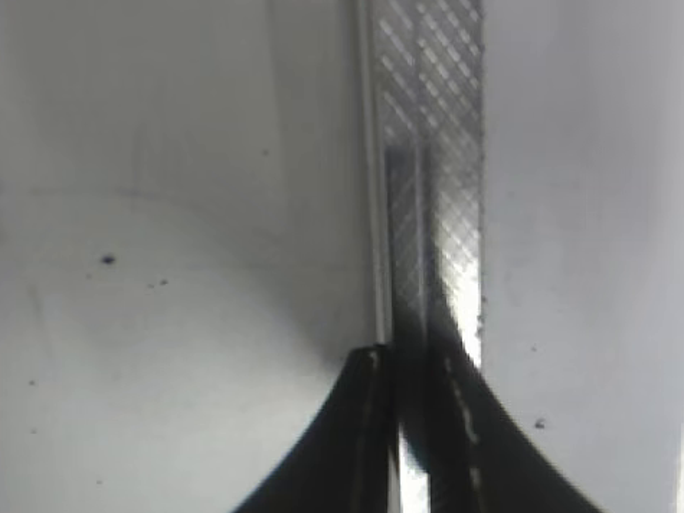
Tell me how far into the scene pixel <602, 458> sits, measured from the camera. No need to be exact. Around 14 centimetres.
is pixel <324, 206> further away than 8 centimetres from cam Yes.
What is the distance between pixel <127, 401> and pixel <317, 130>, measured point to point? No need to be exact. Around 6 centimetres.
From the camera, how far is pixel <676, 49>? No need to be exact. Around 11 centimetres.
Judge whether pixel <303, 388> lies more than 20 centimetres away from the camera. No.
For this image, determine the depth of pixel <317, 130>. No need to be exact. Around 11 centimetres.
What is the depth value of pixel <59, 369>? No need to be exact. Around 12 centimetres.
